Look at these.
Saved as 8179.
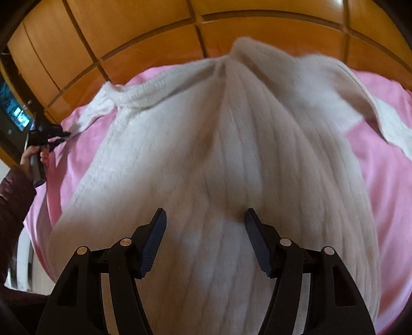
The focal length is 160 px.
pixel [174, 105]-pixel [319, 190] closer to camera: pixel [319, 190]
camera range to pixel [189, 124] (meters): 0.195
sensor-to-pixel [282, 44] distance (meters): 0.259
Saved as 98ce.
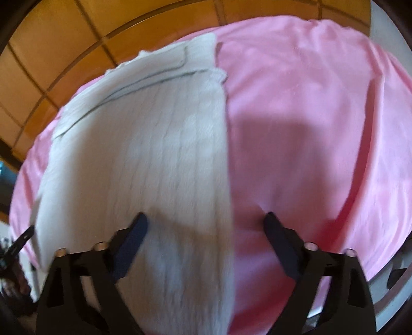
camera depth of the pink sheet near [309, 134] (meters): 0.154
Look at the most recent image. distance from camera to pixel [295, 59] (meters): 0.228
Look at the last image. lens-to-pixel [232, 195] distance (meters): 0.140
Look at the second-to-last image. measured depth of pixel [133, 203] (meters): 0.156
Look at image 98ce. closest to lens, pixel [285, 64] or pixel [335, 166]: pixel [335, 166]
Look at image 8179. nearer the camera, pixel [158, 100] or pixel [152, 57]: pixel [158, 100]
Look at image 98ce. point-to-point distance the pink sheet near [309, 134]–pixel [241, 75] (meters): 0.144
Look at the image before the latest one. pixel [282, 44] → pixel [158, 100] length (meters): 0.324
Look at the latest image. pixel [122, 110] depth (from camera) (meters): 0.223
